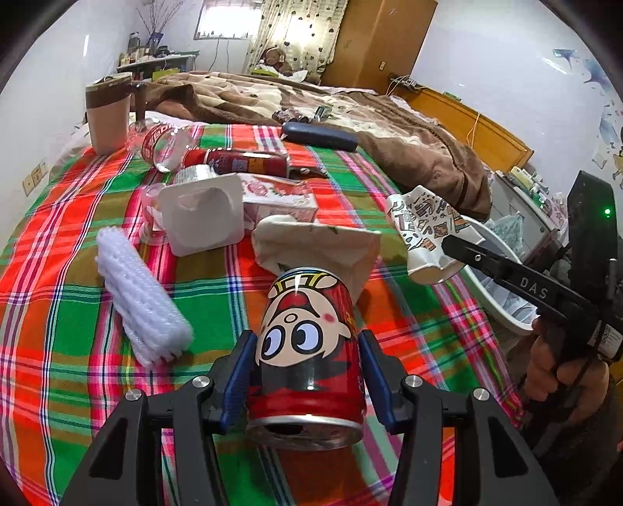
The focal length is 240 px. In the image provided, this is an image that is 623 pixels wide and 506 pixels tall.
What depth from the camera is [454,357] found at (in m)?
0.171

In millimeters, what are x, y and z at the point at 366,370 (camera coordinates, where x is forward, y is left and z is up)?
(94, -24, -41)

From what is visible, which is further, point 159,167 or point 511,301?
point 511,301

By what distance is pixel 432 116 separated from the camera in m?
1.386

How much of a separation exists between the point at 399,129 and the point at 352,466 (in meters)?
1.383

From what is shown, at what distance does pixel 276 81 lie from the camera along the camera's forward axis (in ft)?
4.211

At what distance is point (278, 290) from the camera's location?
12.1 cm

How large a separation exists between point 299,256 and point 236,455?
0.135m

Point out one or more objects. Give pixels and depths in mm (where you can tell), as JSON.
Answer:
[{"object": "white foam net sleeve", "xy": [142, 300]}, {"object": "plaid bedspread", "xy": [78, 241]}, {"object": "clear plastic bottle", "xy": [162, 144]}, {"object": "brown blanket", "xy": [409, 144], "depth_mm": 750}, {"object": "dark case", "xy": [319, 135], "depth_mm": 375}, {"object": "crumpled cream carton", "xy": [323, 249], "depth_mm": 162}]

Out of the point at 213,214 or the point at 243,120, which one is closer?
the point at 213,214

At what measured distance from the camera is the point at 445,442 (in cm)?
11.8

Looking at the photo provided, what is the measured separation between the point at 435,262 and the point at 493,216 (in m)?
1.071

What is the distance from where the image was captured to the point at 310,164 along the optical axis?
323 millimetres

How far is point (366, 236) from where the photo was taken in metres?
0.150

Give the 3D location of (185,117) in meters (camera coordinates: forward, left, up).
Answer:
(0.545, 0.377, 0.474)

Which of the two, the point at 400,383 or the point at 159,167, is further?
the point at 159,167

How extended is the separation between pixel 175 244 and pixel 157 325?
74 millimetres

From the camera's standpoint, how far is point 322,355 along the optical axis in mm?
87
